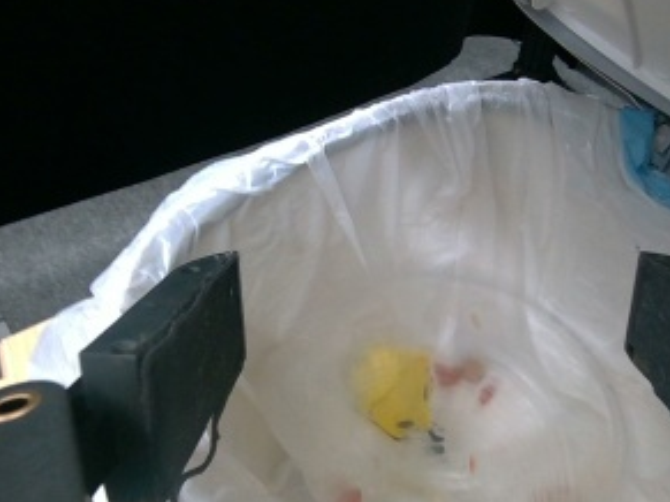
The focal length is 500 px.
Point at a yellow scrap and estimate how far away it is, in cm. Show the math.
Position in the image: (394, 388)
Endpoints: (393, 346), (393, 436)
Apparent span = 436 - 346 = 90 px
True span ≈ 4.2 cm
Distance from the camera = focal length * true span / apparent span = 500 * 4.2 / 90 = 23.3 cm
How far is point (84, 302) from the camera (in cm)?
15.4
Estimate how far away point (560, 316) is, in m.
0.267
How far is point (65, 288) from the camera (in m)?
1.160
